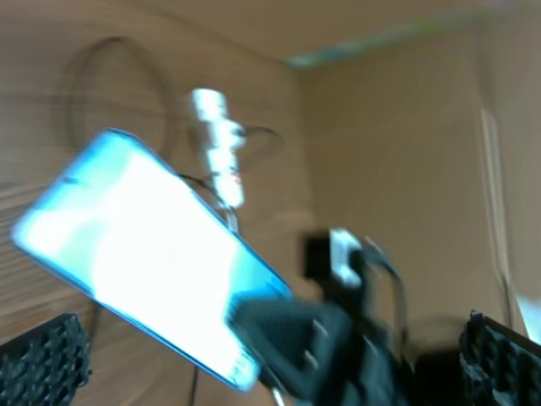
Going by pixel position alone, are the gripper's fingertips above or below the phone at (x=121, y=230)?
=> below
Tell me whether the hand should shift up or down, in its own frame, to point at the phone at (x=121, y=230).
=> down
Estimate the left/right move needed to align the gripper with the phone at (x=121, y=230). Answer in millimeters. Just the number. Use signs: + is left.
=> +72
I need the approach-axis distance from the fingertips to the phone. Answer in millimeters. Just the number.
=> 91
